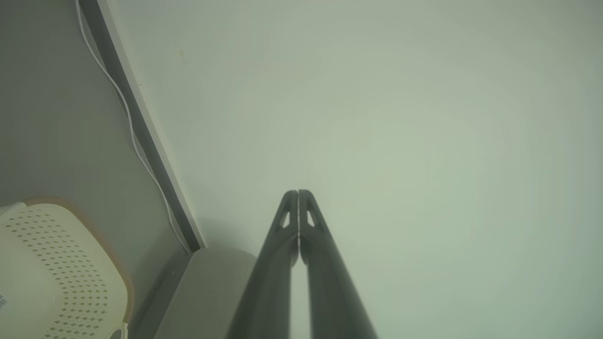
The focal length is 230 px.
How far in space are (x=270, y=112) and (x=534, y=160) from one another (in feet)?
2.24

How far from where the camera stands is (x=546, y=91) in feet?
1.56

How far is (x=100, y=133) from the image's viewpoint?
52.8 centimetres

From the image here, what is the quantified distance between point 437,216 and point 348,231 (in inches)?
11.11

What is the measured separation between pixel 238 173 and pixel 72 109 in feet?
1.34

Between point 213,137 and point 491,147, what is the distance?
0.73m

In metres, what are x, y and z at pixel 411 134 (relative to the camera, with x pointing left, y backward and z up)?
(-0.285, -0.590, 0.073)

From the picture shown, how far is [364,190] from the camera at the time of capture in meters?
0.70

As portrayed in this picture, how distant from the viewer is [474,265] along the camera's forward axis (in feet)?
2.58

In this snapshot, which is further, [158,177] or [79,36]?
[158,177]

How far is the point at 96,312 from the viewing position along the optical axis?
40.1cm

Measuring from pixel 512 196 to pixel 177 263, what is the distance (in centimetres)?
99.7

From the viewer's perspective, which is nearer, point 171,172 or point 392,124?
point 392,124

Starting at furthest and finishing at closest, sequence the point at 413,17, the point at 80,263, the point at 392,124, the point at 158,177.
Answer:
1. the point at 158,177
2. the point at 392,124
3. the point at 413,17
4. the point at 80,263

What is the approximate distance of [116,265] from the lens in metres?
0.40

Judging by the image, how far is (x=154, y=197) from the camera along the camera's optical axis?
70.4 cm

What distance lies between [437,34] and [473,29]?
65mm

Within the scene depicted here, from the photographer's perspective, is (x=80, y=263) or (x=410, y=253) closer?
(x=80, y=263)

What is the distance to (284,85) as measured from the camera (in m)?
0.56

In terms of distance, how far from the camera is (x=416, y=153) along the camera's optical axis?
61.2cm

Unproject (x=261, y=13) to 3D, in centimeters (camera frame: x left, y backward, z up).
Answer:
(8.2, -48.2, 31.6)

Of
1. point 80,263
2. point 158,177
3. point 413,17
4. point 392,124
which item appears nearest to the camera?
point 80,263

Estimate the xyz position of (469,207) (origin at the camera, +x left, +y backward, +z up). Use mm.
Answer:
(-497, -666, -131)
